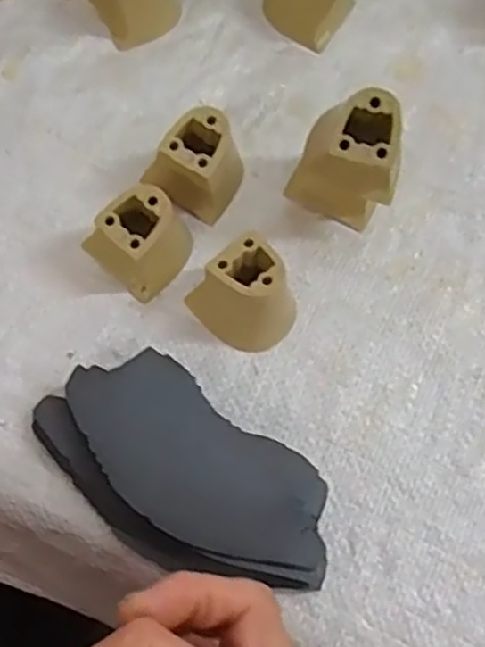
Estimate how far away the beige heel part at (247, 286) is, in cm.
32.2
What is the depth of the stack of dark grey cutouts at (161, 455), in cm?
30.1
